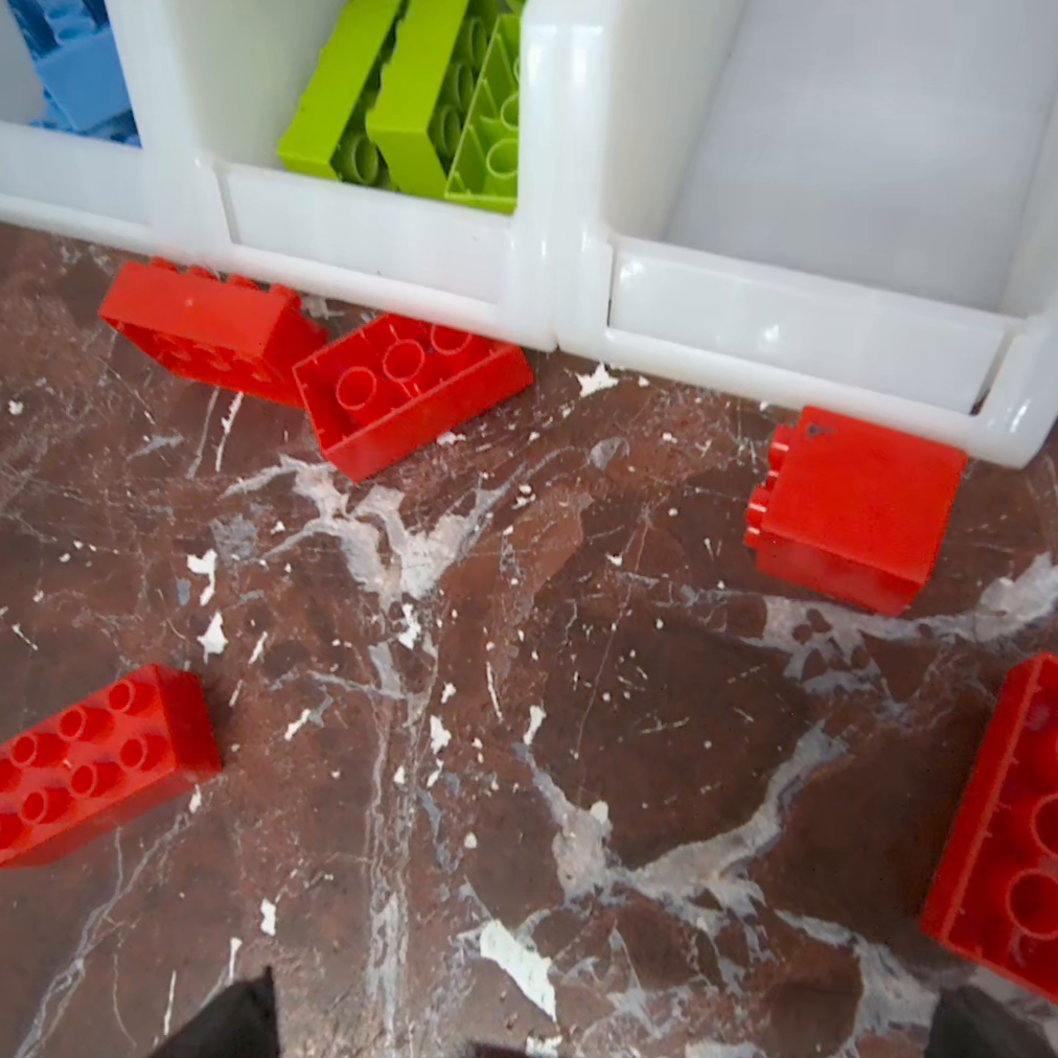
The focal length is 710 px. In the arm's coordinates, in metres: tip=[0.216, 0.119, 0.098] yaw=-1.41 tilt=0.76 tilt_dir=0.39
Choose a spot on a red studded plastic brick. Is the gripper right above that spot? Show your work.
Red studded plastic brick: at (852, 506)
Spot straight below the gripper: (657, 921)
Gap right in the image ≈ 0.051 m
Gap up in the image ≈ 0.088 m
Image right, in the arm's axes = (cos(yaw), sin(yaw)) = (cos(-1.41), sin(-1.41)) = (0.160, -0.987)
Image up, in the arm's axes = (-sin(yaw), cos(yaw)) = (0.987, 0.160)
Move = gap right × image right + gap up × image up = 0.051 × (0.160, -0.987) + 0.088 × (0.987, 0.160) = (0.095, -0.036) m
Target = tip + move = (0.216, 0.119) + (0.095, -0.036) = (0.311, 0.083) m
Distance to move = √(0.095² + (-0.036)²) = 0.102 m
Lined up (within 0.02 m)? 0.102 ≥ 0.02, so no
